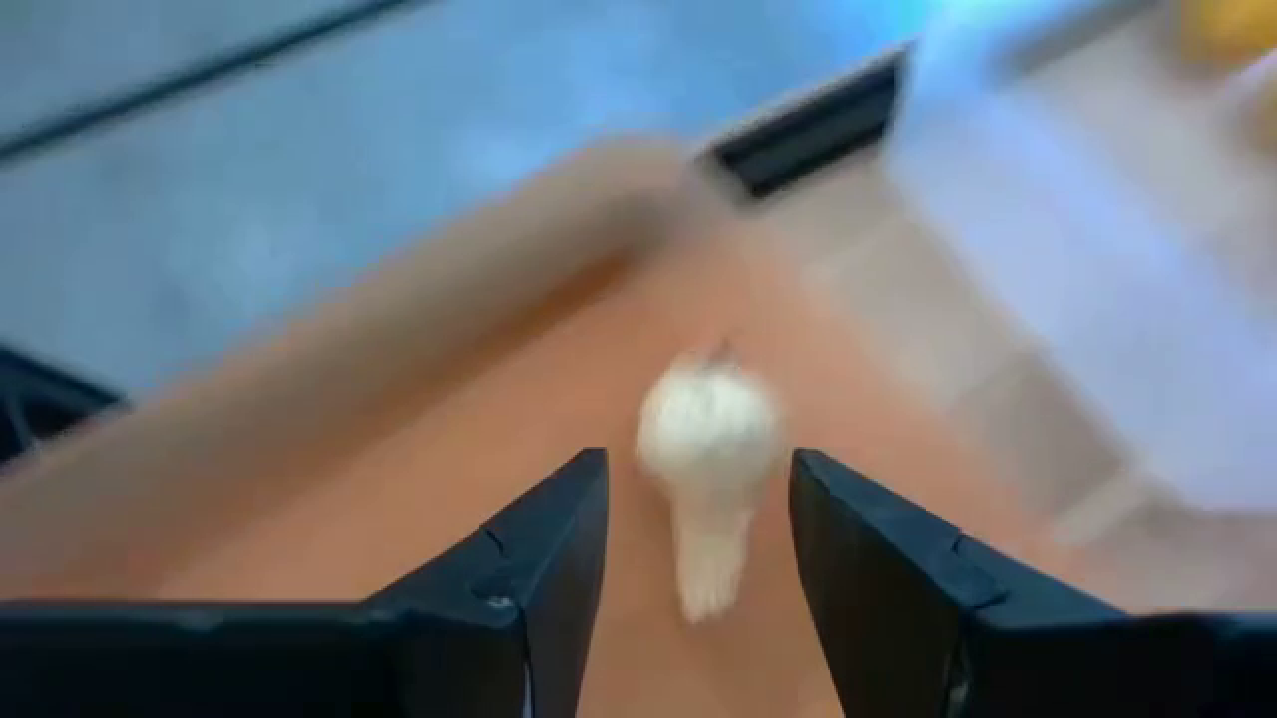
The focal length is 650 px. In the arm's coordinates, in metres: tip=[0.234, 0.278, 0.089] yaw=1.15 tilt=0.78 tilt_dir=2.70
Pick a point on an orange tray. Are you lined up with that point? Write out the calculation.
Orange tray: pixel (402, 501)
Where the gripper would land, going straight down: (676, 552)
Error right in the picture ≈ -0.082 m
Error up in the picture ≈ 0.015 m
Picture right, in the arm's axes = (cos(yaw), sin(yaw)) = (cos(1.15), sin(1.15)) = (0.408, 0.913)
Picture up, in the arm's axes = (-sin(yaw), cos(yaw)) = (-0.913, 0.408)
Move = error right × picture right + error up × picture up = -0.082 × (0.408, 0.913) + 0.015 × (-0.913, 0.408) = (-0.047, -0.069) m
New position = tip + move = (0.234, 0.278) + (-0.047, -0.069) = (0.187, 0.209) m
Distance to move = √((-0.047)² + (-0.069)²) = 0.083 m
Lined up (within 0.02 m)? 0.083 ≥ 0.02, so no
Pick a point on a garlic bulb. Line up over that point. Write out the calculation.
Garlic bulb: pixel (709, 449)
Where the gripper would land, going straight down: (676, 552)
Error right in the picture ≈ 0.008 m
Error up in the picture ≈ 0.023 m
Picture right, in the arm's axes = (cos(yaw), sin(yaw)) = (cos(1.15), sin(1.15)) = (0.408, 0.913)
Picture up, in the arm's axes = (-sin(yaw), cos(yaw)) = (-0.913, 0.408)
Move = error right × picture right + error up × picture up = 0.008 × (0.408, 0.913) + 0.023 × (-0.913, 0.408) = (-0.018, 0.017) m
New position = tip + move = (0.234, 0.278) + (-0.018, 0.017) = (0.216, 0.295) m
Distance to move = √((-0.018)² + 0.017²) = 0.025 m
Lined up already (within 0.02 m)? 0.025 ≥ 0.02, so no
